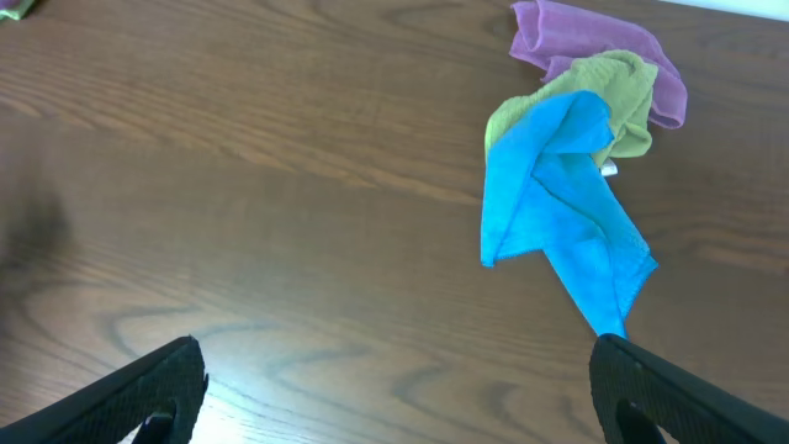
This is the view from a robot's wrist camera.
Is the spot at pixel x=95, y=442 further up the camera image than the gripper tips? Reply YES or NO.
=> NO.
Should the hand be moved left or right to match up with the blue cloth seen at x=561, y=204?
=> Right.
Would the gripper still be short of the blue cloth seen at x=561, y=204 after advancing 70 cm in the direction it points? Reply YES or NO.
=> NO.
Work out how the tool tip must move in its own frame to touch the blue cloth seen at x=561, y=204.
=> 17.9 cm right, 8.9 cm down, 32.2 cm forward.
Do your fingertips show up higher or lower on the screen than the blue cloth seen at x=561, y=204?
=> Lower.
